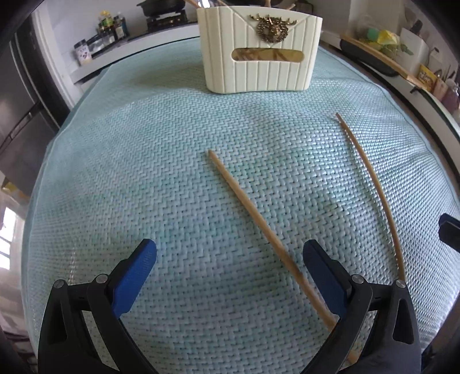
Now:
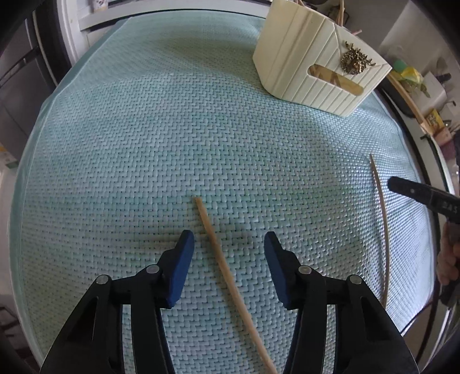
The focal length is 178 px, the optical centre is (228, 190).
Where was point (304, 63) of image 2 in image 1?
[225, 52]
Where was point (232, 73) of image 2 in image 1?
[182, 87]
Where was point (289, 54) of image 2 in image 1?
[211, 52]
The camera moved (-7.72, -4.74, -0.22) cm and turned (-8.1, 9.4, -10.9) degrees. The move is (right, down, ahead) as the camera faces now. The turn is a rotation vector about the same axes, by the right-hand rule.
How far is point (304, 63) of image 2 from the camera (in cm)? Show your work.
In image 1: (225, 52)
Lens distortion: too large to triangulate
Depth by eye ≈ 14.3 cm
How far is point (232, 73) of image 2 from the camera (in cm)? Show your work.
In image 1: (182, 87)
Lens distortion: too large to triangulate
Depth by eye ≈ 20.1 cm
